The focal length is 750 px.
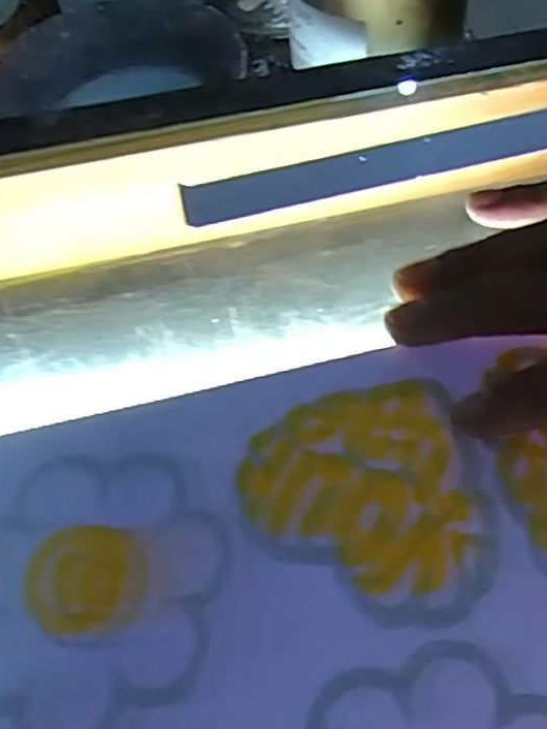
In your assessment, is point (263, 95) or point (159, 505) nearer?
point (159, 505)

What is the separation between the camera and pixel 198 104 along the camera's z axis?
0.969 ft

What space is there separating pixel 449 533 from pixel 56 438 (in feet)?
0.360

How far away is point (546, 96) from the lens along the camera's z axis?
0.295m

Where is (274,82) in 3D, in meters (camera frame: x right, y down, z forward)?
(0.000, -0.117, 0.298)

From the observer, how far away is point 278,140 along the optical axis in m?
0.292

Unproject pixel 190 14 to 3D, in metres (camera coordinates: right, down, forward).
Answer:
(-0.057, -0.235, 0.483)

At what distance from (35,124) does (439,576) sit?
0.749ft

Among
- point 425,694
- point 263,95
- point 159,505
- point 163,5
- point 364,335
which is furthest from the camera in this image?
point 163,5

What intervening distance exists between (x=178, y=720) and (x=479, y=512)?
8.6cm

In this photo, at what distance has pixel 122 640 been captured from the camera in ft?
0.634

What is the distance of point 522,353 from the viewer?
0.685ft

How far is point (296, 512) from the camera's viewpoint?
0.668 ft

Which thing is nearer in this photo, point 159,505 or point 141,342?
point 159,505

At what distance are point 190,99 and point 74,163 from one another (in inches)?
2.12

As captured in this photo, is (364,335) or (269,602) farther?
(364,335)

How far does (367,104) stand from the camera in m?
0.290

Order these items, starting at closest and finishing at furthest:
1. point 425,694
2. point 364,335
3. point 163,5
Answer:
point 425,694 → point 364,335 → point 163,5

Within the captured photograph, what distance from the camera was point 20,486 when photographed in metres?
0.213

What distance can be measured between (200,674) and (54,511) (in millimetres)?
56

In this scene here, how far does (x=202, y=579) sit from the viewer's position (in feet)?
0.651

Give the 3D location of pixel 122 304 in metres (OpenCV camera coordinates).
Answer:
(-0.080, -0.033, 0.406)

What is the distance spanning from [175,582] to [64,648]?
0.028m
